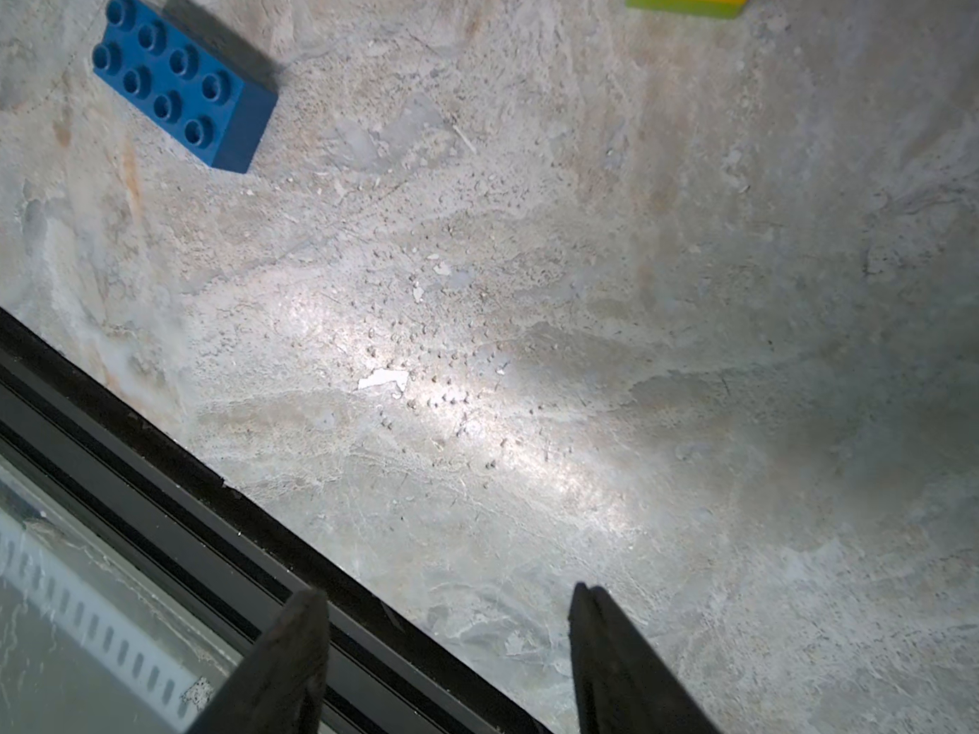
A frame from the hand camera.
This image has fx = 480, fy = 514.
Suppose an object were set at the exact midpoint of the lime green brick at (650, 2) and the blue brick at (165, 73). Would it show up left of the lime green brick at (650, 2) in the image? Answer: yes
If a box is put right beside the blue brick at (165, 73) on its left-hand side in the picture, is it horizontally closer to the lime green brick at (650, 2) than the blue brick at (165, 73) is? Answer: no
